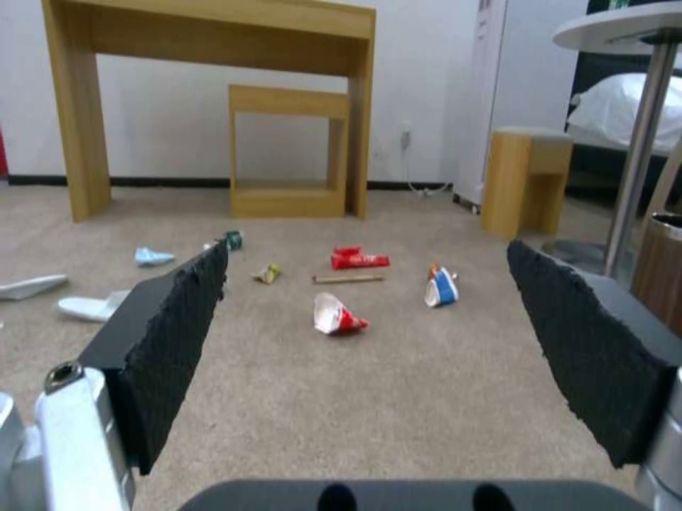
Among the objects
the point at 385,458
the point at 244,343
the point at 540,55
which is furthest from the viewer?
the point at 540,55

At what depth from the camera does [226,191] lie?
7.080 feet

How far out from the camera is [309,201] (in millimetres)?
1783

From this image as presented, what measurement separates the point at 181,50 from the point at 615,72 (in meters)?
3.238

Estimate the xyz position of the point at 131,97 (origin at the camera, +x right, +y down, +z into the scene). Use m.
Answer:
(-1.265, -0.708, 2.011)

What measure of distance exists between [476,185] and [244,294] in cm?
160.3

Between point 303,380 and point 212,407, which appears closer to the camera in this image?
point 212,407

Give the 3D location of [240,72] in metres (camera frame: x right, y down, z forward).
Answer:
(-0.643, -0.867, 2.131)

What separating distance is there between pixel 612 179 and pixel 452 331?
2628 mm

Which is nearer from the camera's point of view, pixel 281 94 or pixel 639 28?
pixel 639 28

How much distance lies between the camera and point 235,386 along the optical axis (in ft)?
2.423

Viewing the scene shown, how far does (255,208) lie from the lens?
1.720 m

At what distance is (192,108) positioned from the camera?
210.6 centimetres

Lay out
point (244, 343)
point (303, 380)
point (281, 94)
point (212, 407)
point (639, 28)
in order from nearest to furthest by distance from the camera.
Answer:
point (212, 407) < point (303, 380) < point (244, 343) < point (639, 28) < point (281, 94)

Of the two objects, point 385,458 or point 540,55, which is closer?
point 385,458

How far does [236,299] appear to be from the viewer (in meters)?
1.046

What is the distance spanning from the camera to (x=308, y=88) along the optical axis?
90.37 inches

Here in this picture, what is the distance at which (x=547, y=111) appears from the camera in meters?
2.056

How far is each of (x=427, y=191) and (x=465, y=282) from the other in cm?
131.5

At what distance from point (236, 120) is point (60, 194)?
3.352ft

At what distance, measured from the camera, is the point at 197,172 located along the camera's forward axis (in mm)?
2185

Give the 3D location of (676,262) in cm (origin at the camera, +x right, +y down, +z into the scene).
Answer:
(95.7, 1.5, 96.3)

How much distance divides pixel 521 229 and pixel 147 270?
5.941ft
